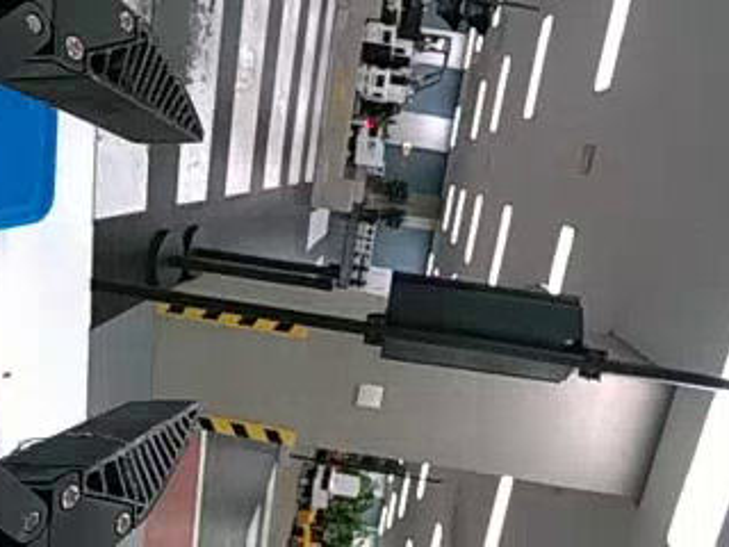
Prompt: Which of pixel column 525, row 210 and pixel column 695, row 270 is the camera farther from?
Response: pixel column 525, row 210

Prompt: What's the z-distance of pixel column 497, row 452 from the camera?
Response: 2.53 metres

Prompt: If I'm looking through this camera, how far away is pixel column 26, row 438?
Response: 0.56 metres

